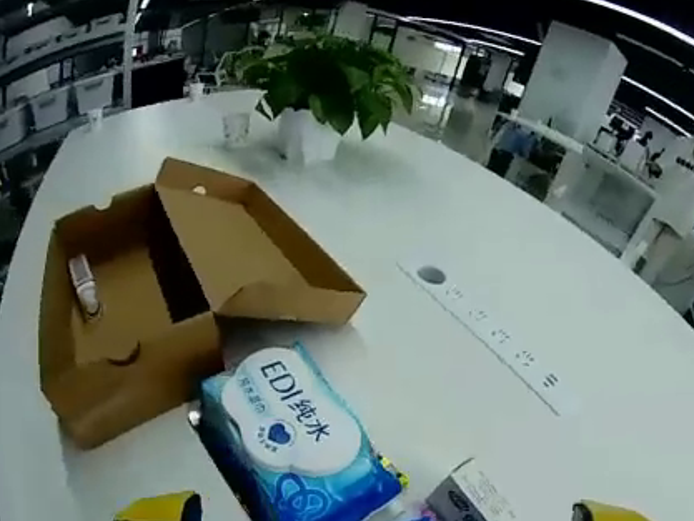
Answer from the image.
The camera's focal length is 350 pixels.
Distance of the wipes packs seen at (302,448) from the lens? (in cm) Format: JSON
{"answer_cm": 18.7}
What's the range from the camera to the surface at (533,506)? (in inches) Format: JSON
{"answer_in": 8.6}
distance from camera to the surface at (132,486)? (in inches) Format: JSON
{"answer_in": 7.8}
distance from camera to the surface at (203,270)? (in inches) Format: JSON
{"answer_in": 11.4}
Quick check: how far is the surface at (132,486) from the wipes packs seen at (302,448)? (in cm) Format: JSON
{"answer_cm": 16.0}
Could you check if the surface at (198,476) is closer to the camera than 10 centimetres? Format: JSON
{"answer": false}
